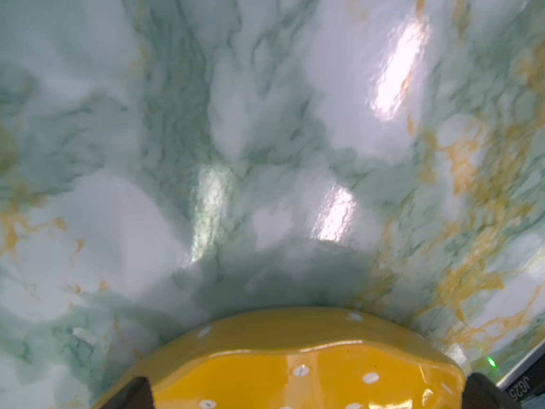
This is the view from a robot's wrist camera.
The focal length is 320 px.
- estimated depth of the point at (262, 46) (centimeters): 8.3
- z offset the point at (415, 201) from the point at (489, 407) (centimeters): 3.3
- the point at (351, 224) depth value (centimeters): 11.3
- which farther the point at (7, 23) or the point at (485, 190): point at (485, 190)
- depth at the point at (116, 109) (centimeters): 9.0
